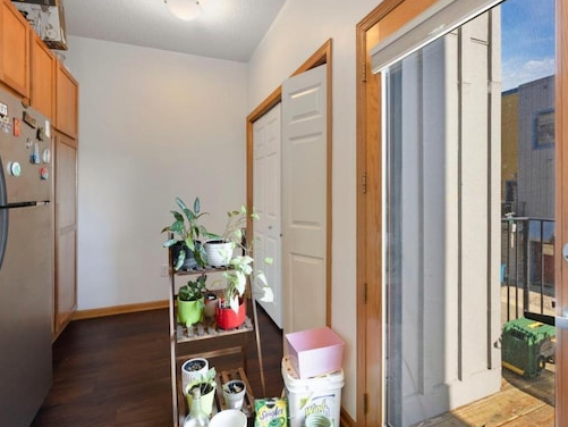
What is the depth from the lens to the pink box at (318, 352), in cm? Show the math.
Opposite edges: (285, 352), (344, 352)
Physical span parallel to the image plane ~ 28.5 cm
Apparent span = 344 - 285 = 59 px
Focal length ~ 300 px
Distance = focal length * physical span / apparent span = 300 * 28.5 / 59 = 144.9 cm
